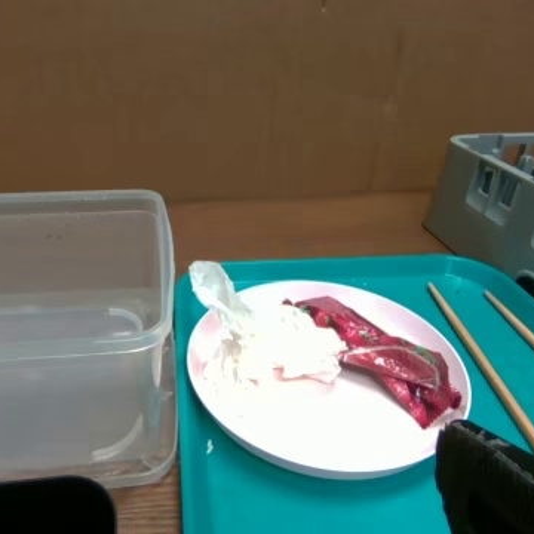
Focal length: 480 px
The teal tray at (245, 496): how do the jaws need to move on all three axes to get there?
right 20 millimeters, down 155 millimeters, forward 110 millimeters
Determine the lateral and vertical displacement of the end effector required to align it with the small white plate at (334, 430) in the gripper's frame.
right 77 millimeters, down 148 millimeters
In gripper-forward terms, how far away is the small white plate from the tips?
approximately 151 millimeters
